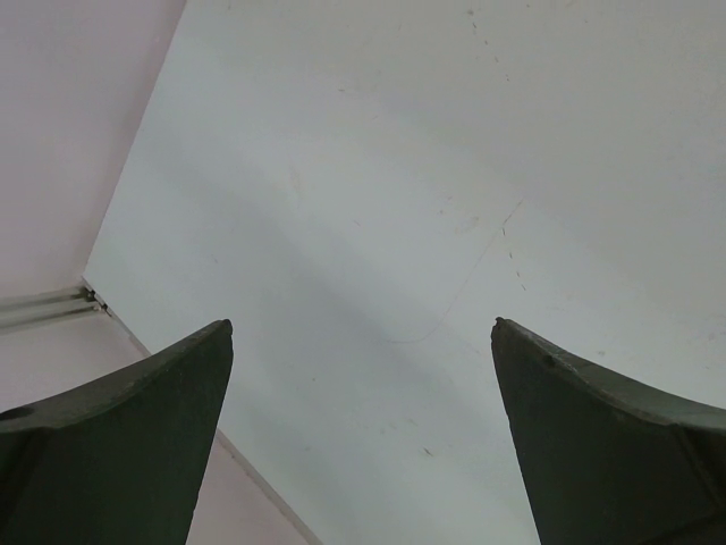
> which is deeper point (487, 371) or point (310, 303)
point (310, 303)
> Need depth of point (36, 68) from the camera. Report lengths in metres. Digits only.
0.393
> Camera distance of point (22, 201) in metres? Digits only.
0.462
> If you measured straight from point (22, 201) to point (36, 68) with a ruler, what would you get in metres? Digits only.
0.144
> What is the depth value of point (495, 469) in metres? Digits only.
0.369
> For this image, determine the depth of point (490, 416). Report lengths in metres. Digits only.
0.365
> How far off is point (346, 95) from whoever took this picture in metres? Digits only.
0.384
